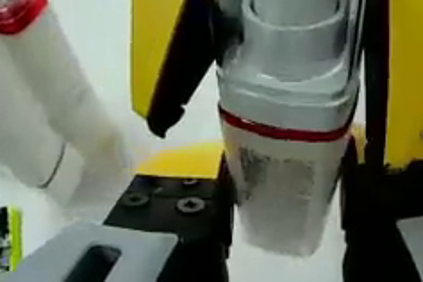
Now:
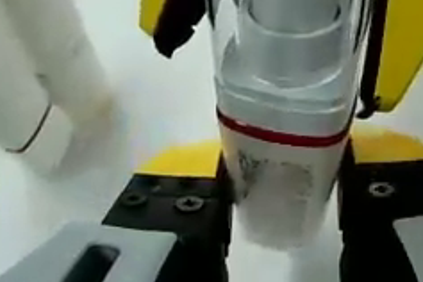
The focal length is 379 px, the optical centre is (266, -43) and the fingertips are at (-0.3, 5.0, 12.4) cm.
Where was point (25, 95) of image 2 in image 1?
[44, 142]
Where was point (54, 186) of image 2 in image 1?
[72, 211]
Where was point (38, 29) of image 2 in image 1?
[48, 85]
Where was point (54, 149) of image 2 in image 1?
[70, 181]
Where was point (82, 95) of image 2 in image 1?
[88, 132]
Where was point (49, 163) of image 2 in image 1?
[67, 194]
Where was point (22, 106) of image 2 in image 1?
[42, 153]
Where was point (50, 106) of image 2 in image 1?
[64, 147]
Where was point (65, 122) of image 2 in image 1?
[76, 157]
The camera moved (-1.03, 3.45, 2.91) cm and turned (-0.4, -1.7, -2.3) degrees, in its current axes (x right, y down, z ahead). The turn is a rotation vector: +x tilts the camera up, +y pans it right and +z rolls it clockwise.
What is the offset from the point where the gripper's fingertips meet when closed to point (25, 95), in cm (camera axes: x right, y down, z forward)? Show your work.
In image 1: (44, 142)
Lens distortion: too large to triangulate
Depth ≈ 15.4 cm
Right of the camera ≈ -12.2 cm
Down from the camera ≈ 7.0 cm
Offset = (right, down, depth) − fingertips = (-12.2, 7.0, 15.4) − (-0.3, 5.0, 12.4) = (-11.9, 2.0, 3.0) cm
If I closed now, would that point be between the fingertips? no
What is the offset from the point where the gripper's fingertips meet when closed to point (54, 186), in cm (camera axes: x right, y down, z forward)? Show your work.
In image 1: (72, 211)
Lens distortion: too large to triangulate
Depth ≈ 15.8 cm
Right of the camera ≈ -11.9 cm
Down from the camera ≈ 12.8 cm
Offset = (right, down, depth) − fingertips = (-11.9, 12.8, 15.8) − (-0.3, 5.0, 12.4) = (-11.6, 7.8, 3.4) cm
If I closed now, would that point be between the fingertips? no
